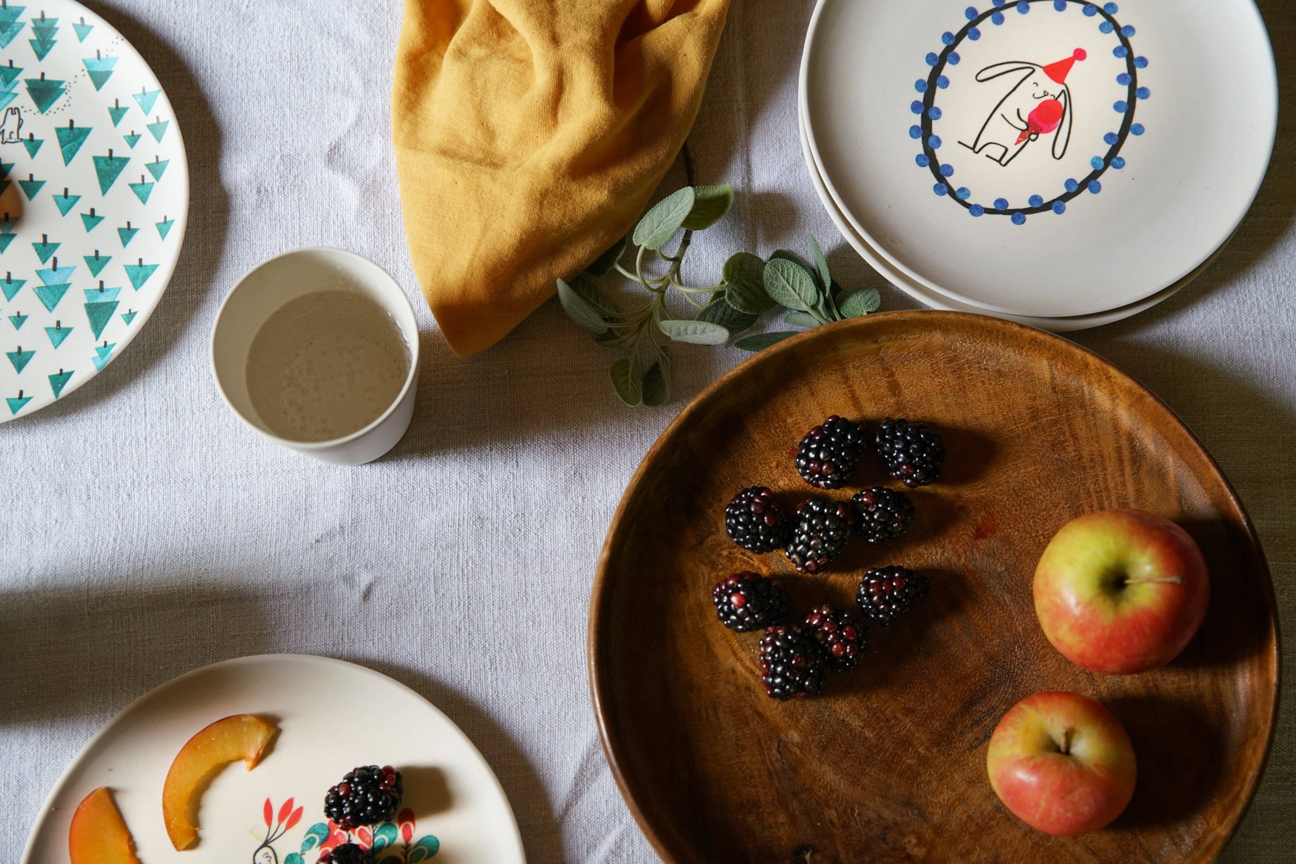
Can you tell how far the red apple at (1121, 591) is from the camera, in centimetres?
43.3 centimetres.
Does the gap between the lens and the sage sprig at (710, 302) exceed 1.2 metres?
No.
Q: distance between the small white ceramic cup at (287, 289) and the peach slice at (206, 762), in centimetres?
approx 20.0 centimetres
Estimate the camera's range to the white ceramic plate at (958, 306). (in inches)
About 19.0 inches from the camera.
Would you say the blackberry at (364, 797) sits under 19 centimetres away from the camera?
No.
